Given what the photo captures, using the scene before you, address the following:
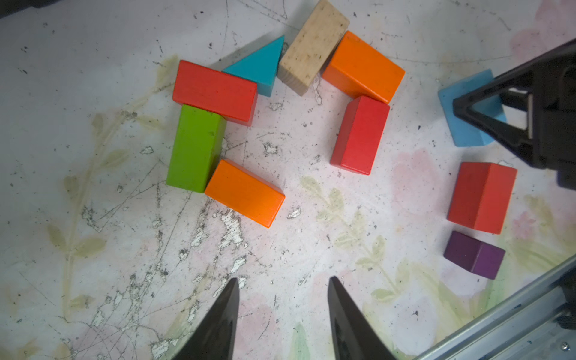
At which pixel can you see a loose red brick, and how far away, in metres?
(481, 198), 0.186 metres

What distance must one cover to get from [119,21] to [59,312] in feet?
0.820

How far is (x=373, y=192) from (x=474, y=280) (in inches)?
6.04

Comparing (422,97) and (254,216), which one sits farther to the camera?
(422,97)

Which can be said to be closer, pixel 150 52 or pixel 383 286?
pixel 150 52

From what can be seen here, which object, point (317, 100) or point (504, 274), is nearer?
point (317, 100)

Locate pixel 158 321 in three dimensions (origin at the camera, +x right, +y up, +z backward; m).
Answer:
(-0.121, -0.131, -0.194)

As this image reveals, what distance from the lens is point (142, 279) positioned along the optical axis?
189 millimetres

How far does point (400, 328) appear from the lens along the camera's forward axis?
0.220 m

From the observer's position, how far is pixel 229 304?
0.079 m

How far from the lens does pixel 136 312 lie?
0.627 feet

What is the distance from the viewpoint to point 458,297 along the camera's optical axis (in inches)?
8.81

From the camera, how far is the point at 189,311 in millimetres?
196

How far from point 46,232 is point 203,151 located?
16.3 centimetres

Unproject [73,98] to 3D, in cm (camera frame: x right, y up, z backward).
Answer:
(-18.0, 6.2, -17.2)

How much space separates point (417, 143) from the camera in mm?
206

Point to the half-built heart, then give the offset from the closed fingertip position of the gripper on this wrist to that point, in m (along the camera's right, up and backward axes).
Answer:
(195, 148), offset (-0.069, 0.070, -0.062)

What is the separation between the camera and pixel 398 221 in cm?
21.0

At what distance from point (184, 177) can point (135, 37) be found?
0.124 meters
